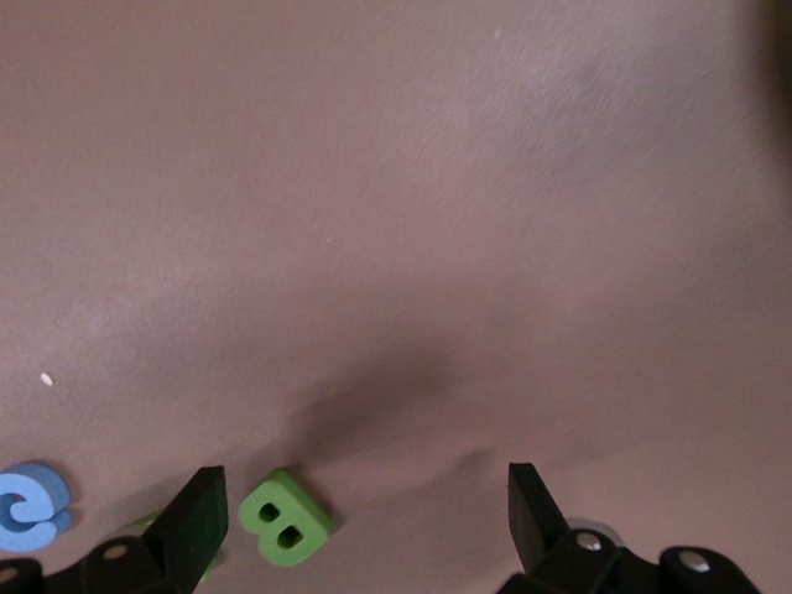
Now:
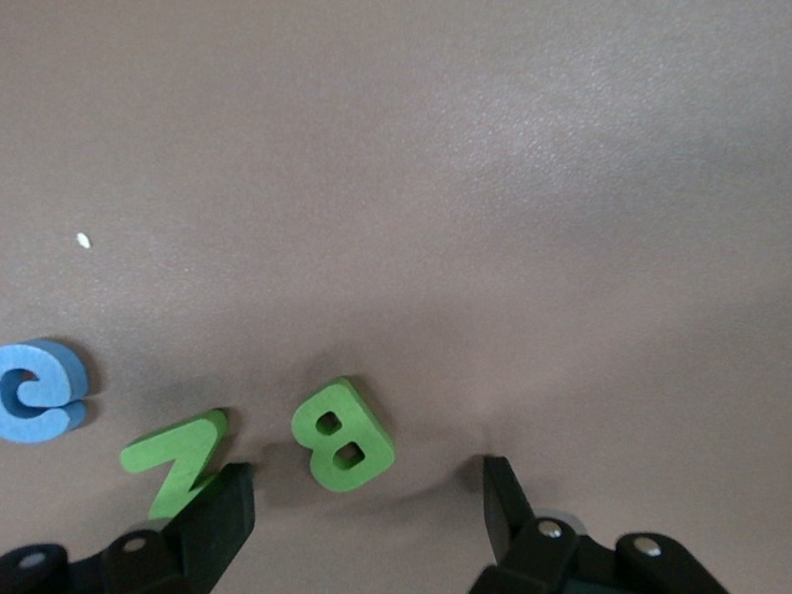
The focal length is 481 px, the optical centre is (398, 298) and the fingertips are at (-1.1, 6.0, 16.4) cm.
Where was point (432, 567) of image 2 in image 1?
out of view
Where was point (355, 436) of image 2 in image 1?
[293, 520]
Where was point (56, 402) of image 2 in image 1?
[43, 517]
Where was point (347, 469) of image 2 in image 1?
[290, 548]
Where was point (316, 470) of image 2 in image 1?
[264, 551]
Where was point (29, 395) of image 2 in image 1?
[20, 513]
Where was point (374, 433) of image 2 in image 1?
[308, 518]
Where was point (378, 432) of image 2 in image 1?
[311, 516]
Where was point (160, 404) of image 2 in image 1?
[133, 502]
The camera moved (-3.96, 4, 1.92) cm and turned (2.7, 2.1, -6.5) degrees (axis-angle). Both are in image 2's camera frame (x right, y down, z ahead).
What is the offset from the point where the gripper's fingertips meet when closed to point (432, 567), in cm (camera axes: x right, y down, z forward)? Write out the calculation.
Match in image 1: out of view, so can't triangulate
Depth ≈ 15.6 cm
Right of the camera = (x - centre x) * depth / focal length = (432 - 398) * 15.6 / 481 = 1.1 cm
Down from the camera = (y - centre y) * depth / focal length = (567 - 298) * 15.6 / 481 = 8.7 cm
Offset = (right, down, depth) - fingertips = (1.1, 8.7, 15.6) - (-1.1, 6.0, 16.4) = (2.2, 2.7, -0.8) cm
Between the fingers? no
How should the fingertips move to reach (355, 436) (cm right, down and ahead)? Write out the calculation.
Match in image 1: (293, 520)
Lens distortion: small
Corrected for the turn = (293, 520) rotated by (-2.7, -2.1, 6.5) degrees = (245, 536)
Parallax in x = 245 - 355 = -110 px
Pixels from centre = 245 - 398 = -153 px
Depth = (focal length * move right - pixels from centre * move ahead) / parallax = (481 * (-3.96) - (-153) * 1.92) / (-110) = (-1904.76 - (-293.76)) / (-110) = -1611 / (-110) = 14.6 cm
Right of the camera = (x - centre x) * depth / focal length = (355 - 398) * 14.6 / 481 = -1.3 cm
Down from the camera = (y - centre y) * depth / focal length = (436 - 298) * 14.6 / 481 = 4.2 cm
Offset = (right, down, depth) - fingertips = (-1.3, 4.2, 14.6) - (-1.1, 6.0, 16.4) = (-0.2, -1.8, -1.8) cm
Between the fingers? no
